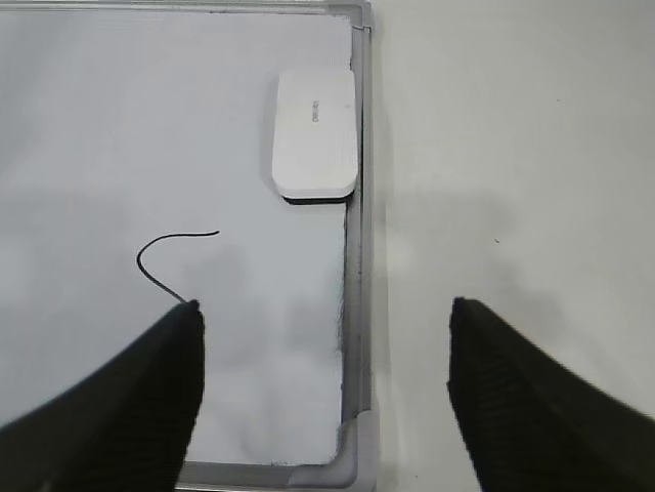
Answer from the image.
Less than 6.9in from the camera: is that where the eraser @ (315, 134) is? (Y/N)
N
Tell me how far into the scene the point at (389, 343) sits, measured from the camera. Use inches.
12.2in
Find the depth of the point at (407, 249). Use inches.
13.8in
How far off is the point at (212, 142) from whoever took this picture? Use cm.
40.3cm
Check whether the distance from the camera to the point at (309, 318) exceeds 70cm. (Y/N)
N
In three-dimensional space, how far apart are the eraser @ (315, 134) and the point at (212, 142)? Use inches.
3.6in
